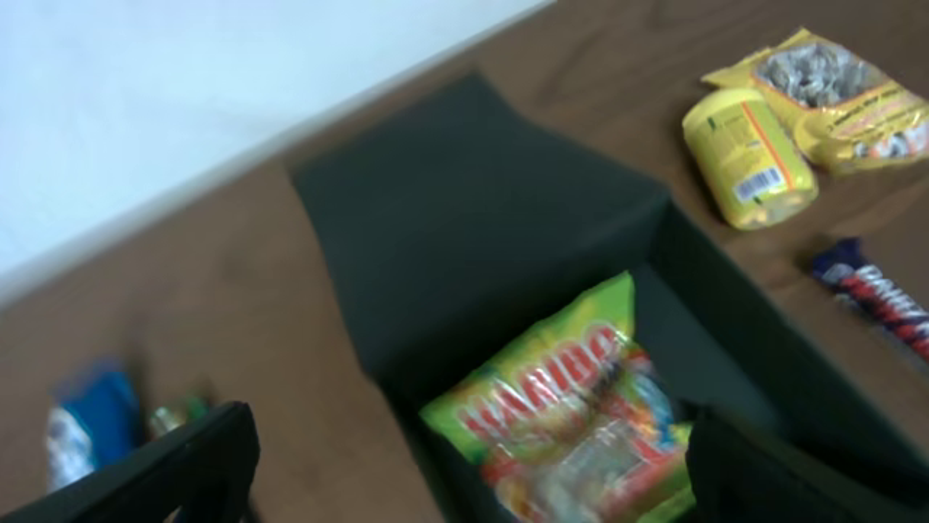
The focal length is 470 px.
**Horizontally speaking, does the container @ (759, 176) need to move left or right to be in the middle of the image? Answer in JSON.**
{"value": "left"}

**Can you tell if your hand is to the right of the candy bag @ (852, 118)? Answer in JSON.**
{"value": false}

